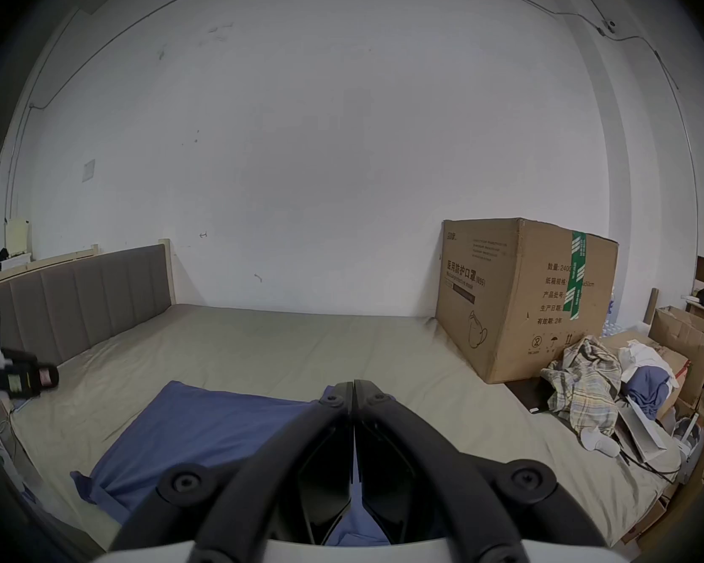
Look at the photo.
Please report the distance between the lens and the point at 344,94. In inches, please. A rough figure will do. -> 38in
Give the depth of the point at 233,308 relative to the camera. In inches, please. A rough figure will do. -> 46in
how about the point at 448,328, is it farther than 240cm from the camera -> no
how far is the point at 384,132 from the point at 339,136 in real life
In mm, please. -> 218mm
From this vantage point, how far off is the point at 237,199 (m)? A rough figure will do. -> 1.09m
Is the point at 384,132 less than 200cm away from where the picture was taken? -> yes
